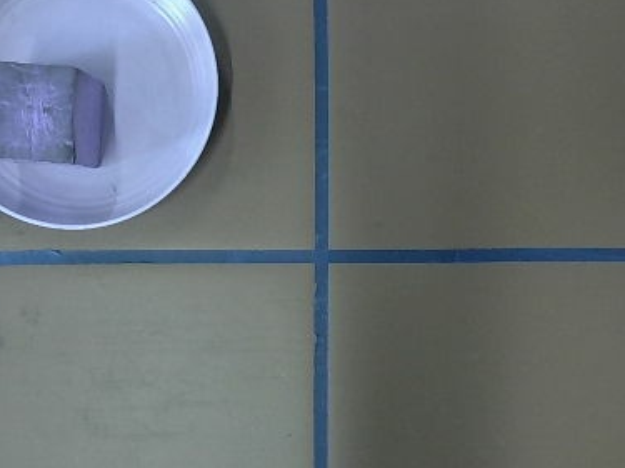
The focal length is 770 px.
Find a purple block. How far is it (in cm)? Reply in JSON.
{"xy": [45, 114], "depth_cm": 49.2}
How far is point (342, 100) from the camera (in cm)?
55.7
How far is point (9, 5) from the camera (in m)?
0.55
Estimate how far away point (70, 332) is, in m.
0.56
